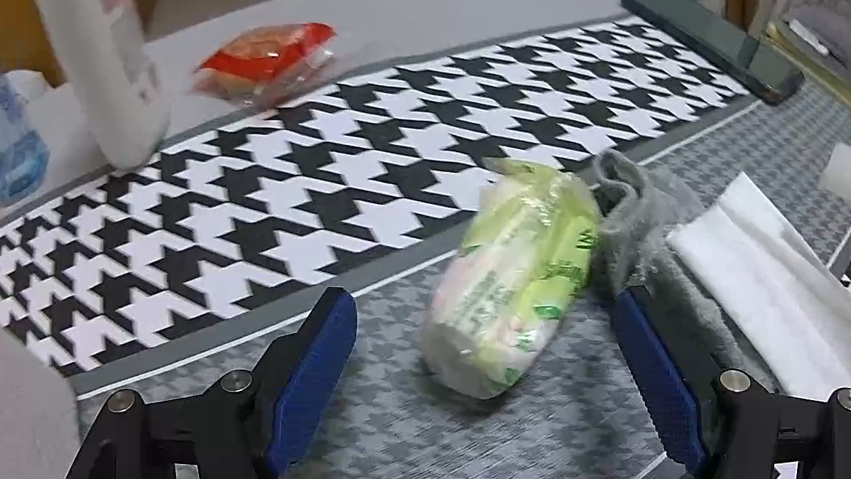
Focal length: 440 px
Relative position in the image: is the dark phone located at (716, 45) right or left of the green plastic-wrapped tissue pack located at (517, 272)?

right

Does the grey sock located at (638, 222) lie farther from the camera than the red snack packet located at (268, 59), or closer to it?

closer

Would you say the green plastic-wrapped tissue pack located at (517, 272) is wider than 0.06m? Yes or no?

no

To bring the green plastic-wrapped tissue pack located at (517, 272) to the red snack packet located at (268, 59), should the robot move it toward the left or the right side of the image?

left

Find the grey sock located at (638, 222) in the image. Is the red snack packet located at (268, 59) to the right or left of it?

left

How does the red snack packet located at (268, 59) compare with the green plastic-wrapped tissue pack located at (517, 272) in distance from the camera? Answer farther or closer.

farther

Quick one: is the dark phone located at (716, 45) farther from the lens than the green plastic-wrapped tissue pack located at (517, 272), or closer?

farther

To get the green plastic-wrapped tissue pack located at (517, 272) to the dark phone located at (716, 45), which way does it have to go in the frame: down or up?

up

